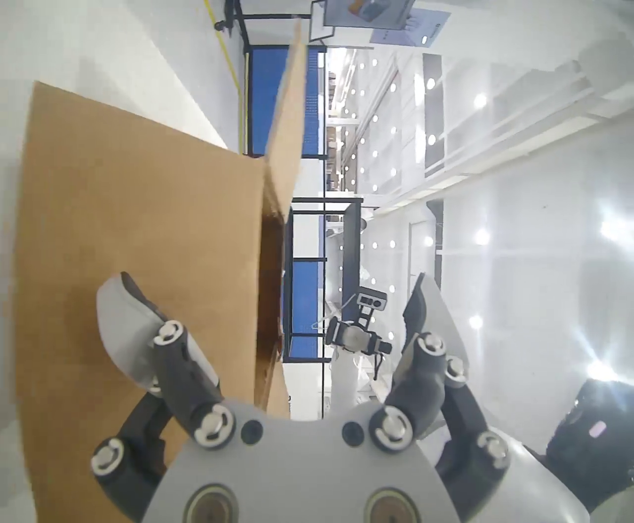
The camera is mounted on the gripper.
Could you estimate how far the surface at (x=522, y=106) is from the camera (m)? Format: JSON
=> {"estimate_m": 3.50}
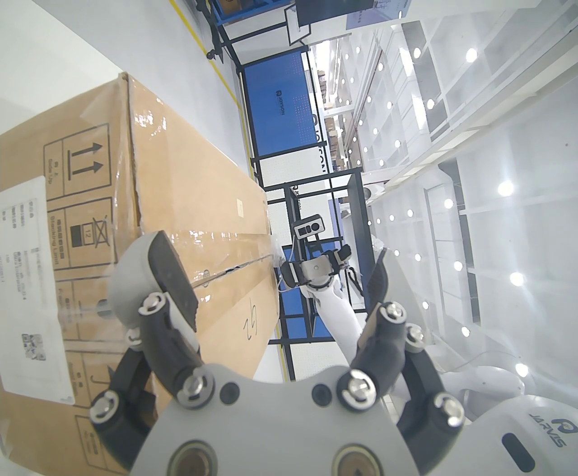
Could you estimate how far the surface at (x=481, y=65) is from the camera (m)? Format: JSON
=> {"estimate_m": 2.91}
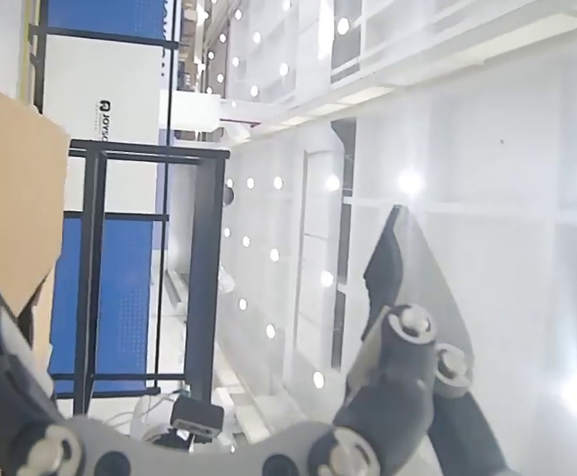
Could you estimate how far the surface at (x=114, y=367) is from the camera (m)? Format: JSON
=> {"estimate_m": 3.15}
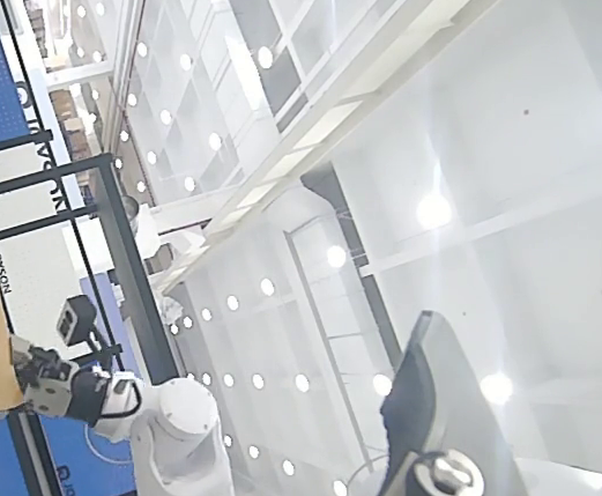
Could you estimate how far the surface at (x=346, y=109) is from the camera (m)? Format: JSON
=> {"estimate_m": 6.09}
